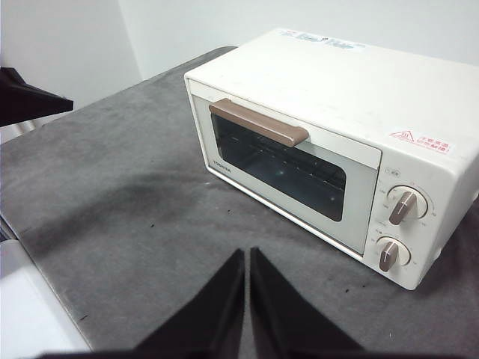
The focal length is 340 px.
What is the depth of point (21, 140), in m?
0.781
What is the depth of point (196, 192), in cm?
58.3
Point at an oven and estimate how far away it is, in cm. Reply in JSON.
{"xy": [336, 142], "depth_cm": 34.3}
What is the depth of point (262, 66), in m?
0.462
